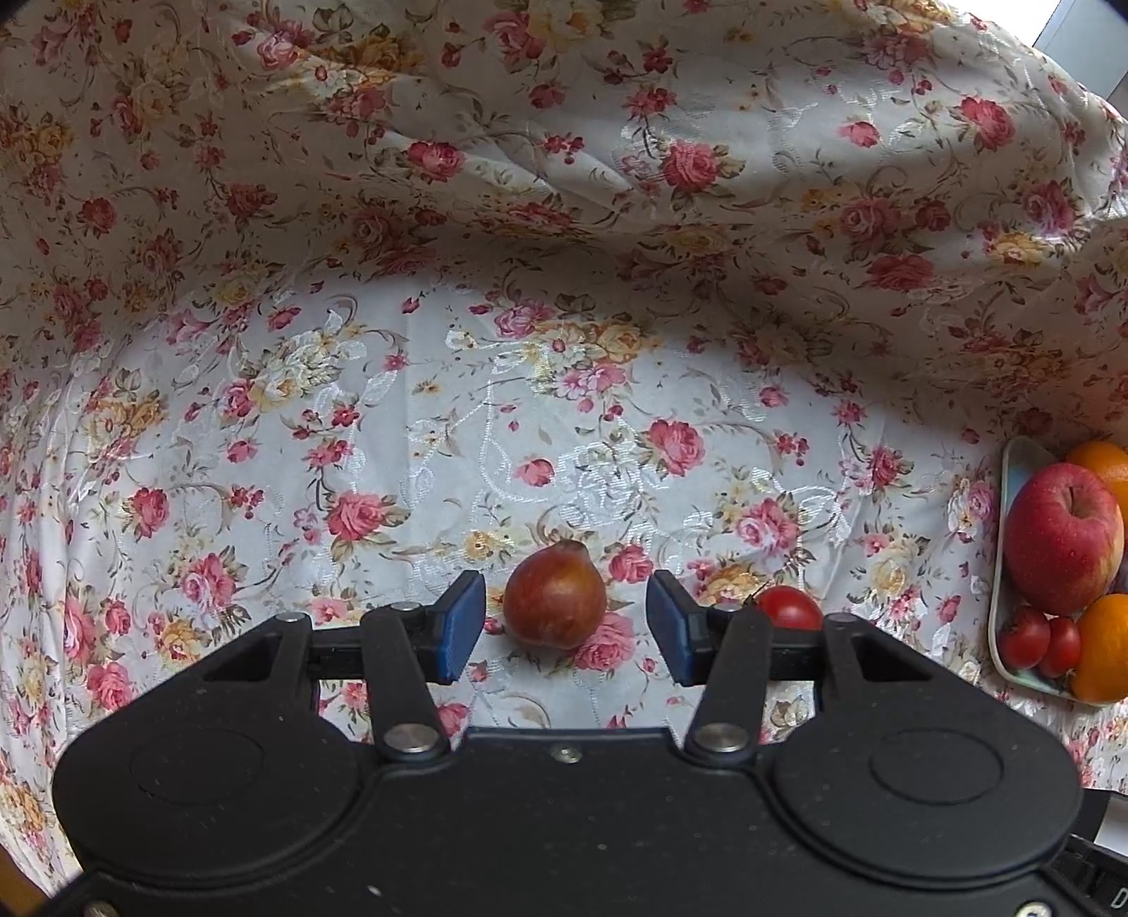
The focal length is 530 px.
Input: Tell me which of the small brown pear-shaped fruit and the tray sits nearer to the lens. Return JSON.
Output: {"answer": "small brown pear-shaped fruit"}
Input: check: width of the small brown pear-shaped fruit < 0.05 m? Return JSON.
Output: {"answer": true}
Input: Depth of the floral cloth from the viewer, in m? Return JSON.
Output: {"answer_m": 0.186}
